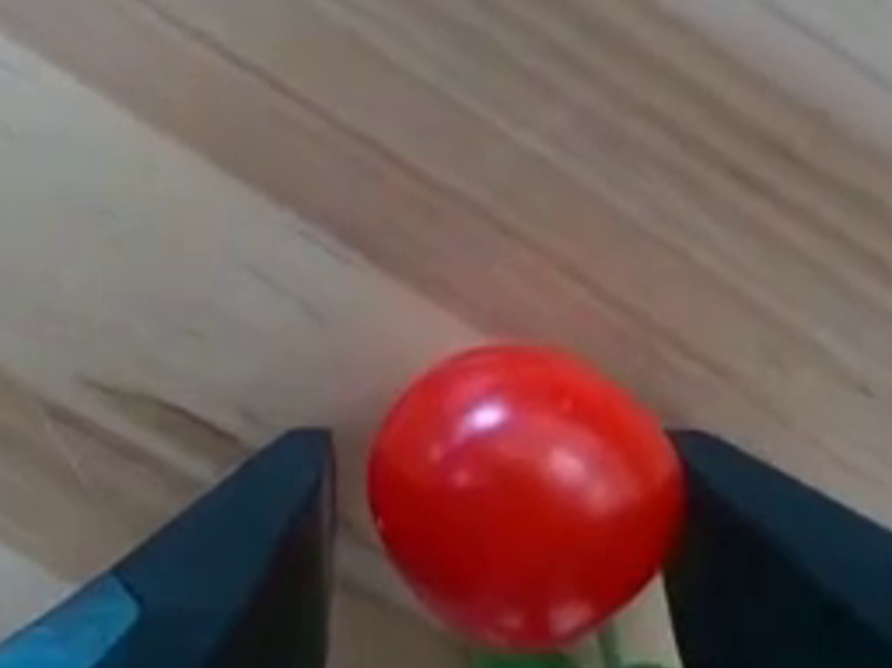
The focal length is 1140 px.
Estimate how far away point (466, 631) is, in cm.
9.7
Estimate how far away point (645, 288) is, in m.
0.102
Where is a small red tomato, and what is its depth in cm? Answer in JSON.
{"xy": [526, 473], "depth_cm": 9.0}
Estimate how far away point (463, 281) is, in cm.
10.1
